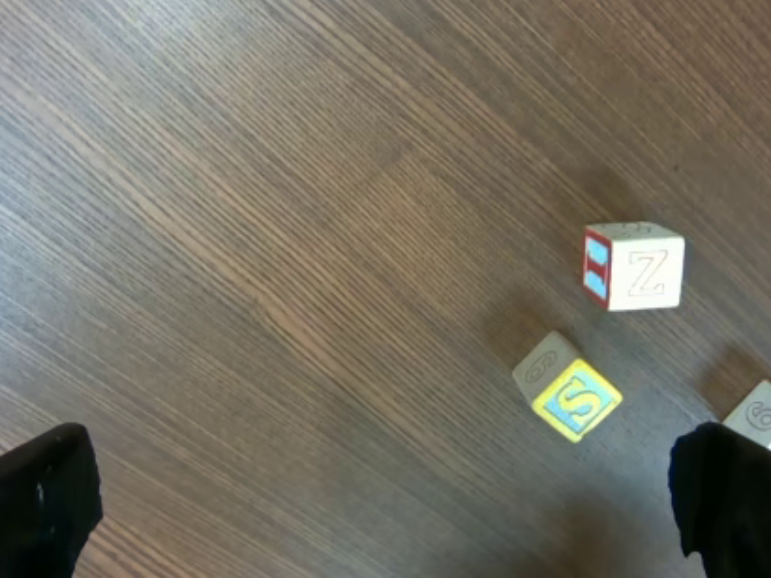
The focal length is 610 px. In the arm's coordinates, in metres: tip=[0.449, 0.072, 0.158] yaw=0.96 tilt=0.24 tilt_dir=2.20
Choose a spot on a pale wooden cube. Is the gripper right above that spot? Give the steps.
Pale wooden cube: at (633, 265)
Spot straight below the gripper: (360, 230)
Error right in the picture ≈ 0.108 m
Error up in the picture ≈ -0.008 m
Picture right, in the arm's axes = (cos(yaw), sin(yaw)) = (cos(0.96), sin(0.96)) = (0.574, 0.819)
Picture up, in the arm's axes = (-sin(yaw), cos(yaw)) = (-0.819, 0.574)
Move = error right × picture right + error up × picture up = 0.108 × (0.574, 0.819) + (-0.008) × (-0.819, 0.574) = (0.069, 0.084) m
Goal = tip + move = (0.449, 0.072) + (0.069, 0.084) = (0.518, 0.156) m
Length of the move = √(0.069² + 0.084²) = 0.109 m
Lined up (within 0.02 m)? 0.109 ≥ 0.02, so no
